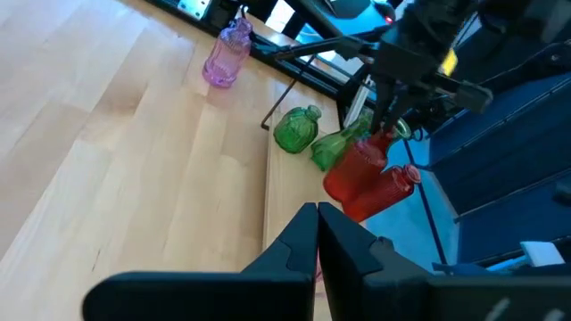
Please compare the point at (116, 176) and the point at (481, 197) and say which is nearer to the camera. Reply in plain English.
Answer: The closer one is the point at (116, 176).
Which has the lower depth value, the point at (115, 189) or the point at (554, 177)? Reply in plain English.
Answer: The point at (115, 189), it seems.
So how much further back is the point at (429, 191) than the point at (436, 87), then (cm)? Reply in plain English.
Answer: Looks like 229.7 centimetres.
